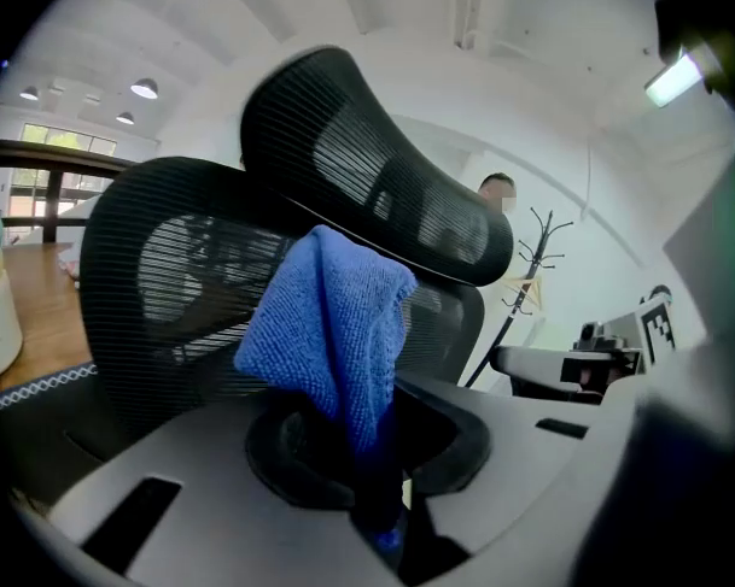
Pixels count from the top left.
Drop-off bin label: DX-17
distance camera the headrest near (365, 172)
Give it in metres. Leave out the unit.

0.131

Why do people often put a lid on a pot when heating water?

A lid keeps the heat in, so the water boils faster and uses less energy.

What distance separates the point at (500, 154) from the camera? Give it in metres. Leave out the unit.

1.049

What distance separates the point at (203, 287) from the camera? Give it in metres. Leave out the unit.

0.094

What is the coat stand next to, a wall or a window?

Next to a wall.

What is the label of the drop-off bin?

The drop-off bin is labelled DX-17.

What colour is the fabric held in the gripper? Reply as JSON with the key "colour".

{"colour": "blue"}

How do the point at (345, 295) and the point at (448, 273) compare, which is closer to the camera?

point at (345, 295)

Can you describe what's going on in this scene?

A gripper is holding a piece of fabric in front of a black mesh office chair. Behind the chair is a bright room with white walls, hanging lamps and a coat stand, and a person's head is partly visible. A wooden tabletop can be seen on the left.

